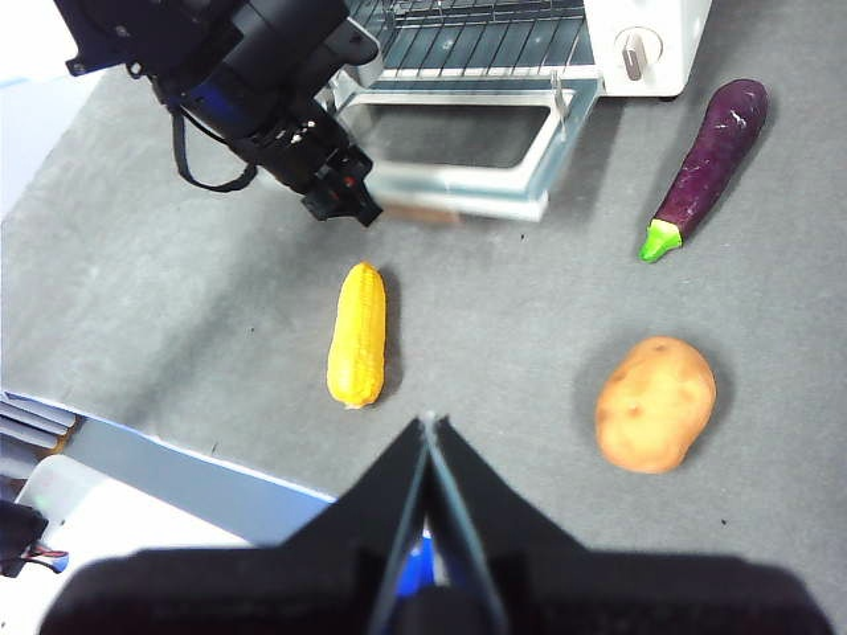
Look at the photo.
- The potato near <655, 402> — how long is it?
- 9.0 centimeters.
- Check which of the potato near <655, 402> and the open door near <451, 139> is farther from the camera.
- The open door.
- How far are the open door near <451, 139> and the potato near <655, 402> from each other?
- 35.7 centimeters.
